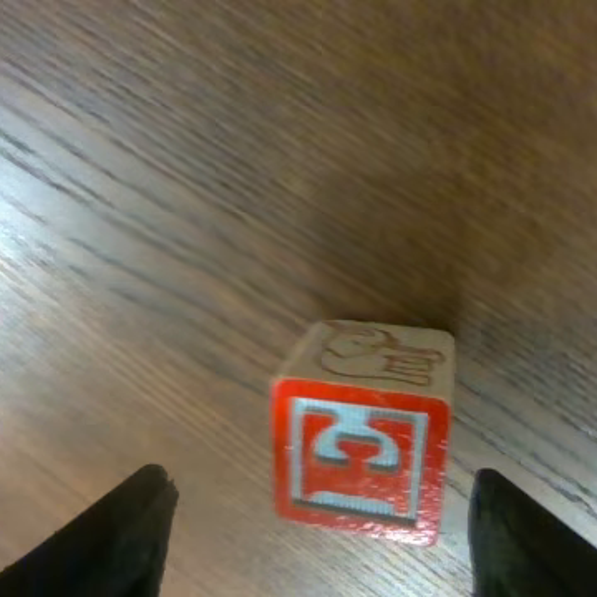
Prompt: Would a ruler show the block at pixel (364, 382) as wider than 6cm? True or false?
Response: False.

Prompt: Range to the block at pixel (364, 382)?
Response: 9.1cm or so.

